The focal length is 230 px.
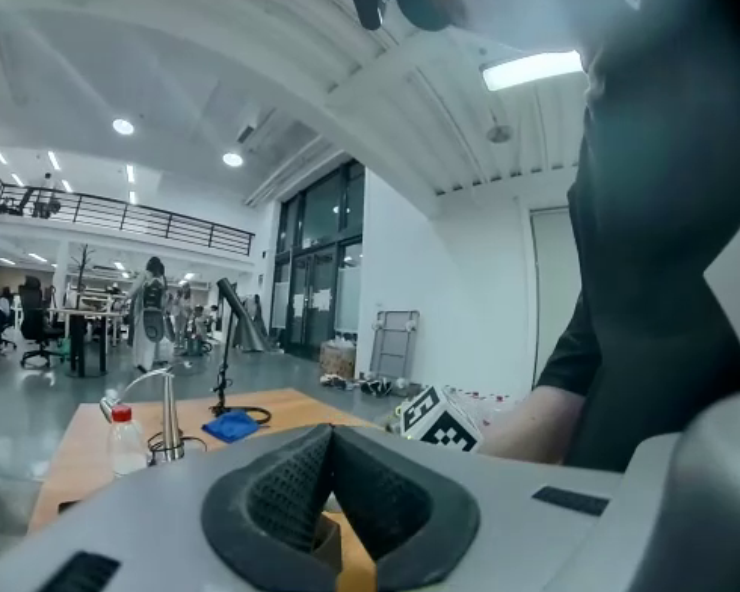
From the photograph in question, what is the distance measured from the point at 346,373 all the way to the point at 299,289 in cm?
223.7

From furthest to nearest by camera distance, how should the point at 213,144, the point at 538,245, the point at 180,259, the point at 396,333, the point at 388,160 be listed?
the point at 180,259
the point at 213,144
the point at 396,333
the point at 538,245
the point at 388,160

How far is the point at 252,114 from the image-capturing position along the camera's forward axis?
316.6 cm

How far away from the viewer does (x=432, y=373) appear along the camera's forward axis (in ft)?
9.368

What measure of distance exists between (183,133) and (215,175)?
1.359 meters

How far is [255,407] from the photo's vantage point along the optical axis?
813mm

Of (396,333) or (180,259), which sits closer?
(396,333)

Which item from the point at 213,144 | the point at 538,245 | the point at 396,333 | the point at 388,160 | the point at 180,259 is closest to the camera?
the point at 388,160

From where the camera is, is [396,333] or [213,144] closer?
[396,333]

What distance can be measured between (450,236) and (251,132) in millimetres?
4058

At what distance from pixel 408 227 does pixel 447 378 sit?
2.155 m

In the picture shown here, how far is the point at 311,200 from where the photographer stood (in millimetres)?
4909

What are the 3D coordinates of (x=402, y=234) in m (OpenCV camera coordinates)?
(0.489, -0.906, 3.385)

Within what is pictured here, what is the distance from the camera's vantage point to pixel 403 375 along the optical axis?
302.5cm

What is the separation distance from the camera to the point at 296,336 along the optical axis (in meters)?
4.674

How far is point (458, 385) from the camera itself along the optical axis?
2.661m

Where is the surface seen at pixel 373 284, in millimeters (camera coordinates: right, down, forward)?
(61, -177, 3556)

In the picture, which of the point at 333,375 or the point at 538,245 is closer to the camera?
the point at 538,245

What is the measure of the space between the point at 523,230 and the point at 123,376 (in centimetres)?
500.2

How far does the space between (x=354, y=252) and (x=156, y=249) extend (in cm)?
437.7

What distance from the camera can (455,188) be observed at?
284.8 centimetres

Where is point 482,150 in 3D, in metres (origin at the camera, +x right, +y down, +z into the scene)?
(1.197, -1.504, 2.120)

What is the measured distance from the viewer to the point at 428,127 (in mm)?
1896
